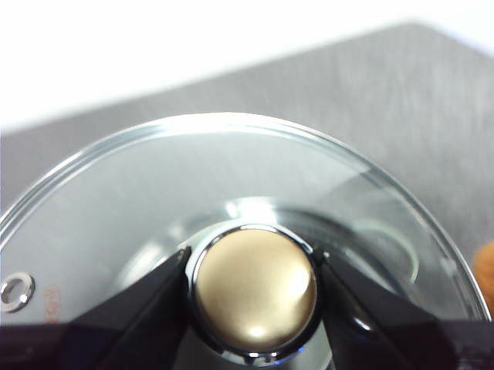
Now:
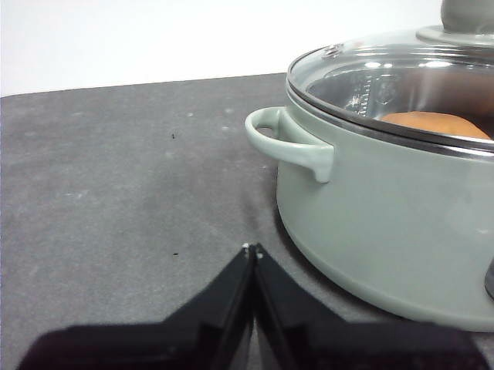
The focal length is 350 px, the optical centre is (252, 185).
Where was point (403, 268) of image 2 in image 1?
out of view
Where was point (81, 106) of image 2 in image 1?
out of view
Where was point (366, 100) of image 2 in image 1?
hidden
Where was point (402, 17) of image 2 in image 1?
[244, 29]
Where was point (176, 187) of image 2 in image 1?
out of view
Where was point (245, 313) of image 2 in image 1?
on the gripper
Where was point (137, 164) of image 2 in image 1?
out of view
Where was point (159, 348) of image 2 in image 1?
on the gripper
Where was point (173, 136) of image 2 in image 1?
out of view
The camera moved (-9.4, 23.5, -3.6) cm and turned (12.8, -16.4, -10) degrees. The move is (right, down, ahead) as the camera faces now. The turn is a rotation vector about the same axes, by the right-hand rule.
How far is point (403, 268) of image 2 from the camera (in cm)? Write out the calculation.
Match in image 1: out of view, so can't triangulate
Estimated depth: about 20.0 cm
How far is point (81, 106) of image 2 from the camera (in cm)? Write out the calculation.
Match in image 1: out of view, so can't triangulate
Estimated depth: about 62.2 cm
